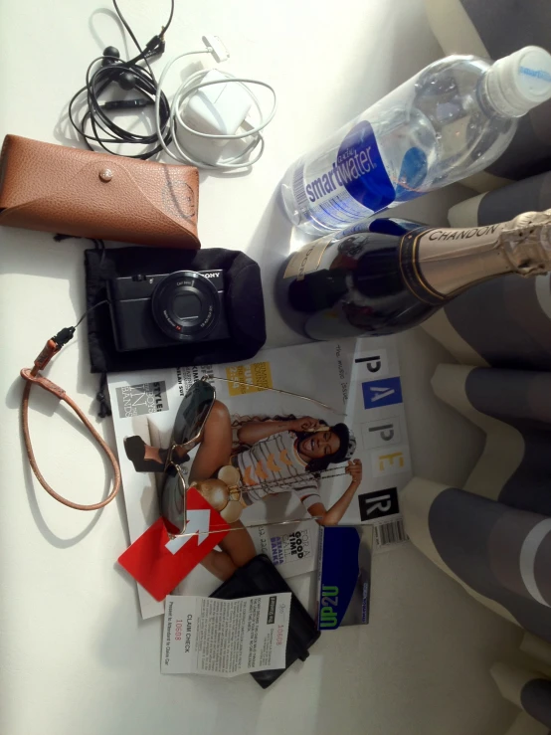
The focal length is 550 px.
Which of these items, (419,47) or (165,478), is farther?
(419,47)

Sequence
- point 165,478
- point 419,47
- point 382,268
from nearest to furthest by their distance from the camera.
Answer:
1. point 382,268
2. point 165,478
3. point 419,47

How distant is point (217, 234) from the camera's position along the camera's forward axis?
709 mm

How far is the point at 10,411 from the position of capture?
0.62 meters

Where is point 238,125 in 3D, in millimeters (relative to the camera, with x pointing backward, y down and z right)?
(-686, -300, -46)

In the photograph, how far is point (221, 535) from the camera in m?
0.69

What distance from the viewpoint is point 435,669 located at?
2.62 ft

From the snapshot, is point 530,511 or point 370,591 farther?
point 370,591

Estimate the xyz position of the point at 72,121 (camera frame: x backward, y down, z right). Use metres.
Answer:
(-0.65, -0.29, -0.24)

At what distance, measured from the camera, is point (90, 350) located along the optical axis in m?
0.65

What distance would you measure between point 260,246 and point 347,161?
17 cm

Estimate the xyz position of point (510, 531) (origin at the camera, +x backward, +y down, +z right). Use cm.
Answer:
(-61, 18, 26)

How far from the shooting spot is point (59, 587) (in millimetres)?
635

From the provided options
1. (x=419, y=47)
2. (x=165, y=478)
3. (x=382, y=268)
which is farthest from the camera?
(x=419, y=47)

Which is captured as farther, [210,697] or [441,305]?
[210,697]

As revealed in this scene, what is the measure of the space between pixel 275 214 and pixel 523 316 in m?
0.33

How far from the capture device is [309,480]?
711mm

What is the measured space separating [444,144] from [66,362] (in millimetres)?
485

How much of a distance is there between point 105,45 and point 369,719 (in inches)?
36.9

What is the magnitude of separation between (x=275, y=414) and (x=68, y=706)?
0.41 metres

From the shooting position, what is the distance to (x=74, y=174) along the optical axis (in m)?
0.59

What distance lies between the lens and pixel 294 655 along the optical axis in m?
0.72

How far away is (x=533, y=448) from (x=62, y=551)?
1.94 feet
